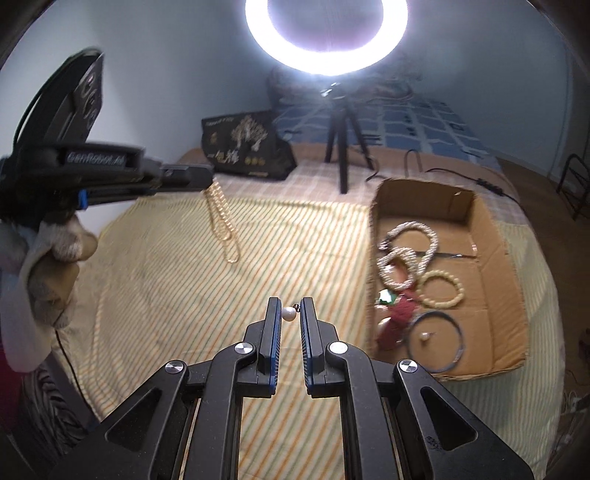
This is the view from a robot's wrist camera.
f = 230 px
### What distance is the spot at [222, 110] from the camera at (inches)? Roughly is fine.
Approx. 31 inches.

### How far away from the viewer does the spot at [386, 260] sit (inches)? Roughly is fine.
Approx. 11 inches.

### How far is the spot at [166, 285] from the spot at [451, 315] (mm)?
Approx. 393 millimetres.

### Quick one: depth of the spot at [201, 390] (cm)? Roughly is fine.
Approx. 6 centimetres.

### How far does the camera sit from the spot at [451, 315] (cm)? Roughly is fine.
Approx. 20 centimetres.

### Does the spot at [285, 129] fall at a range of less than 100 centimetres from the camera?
Yes.

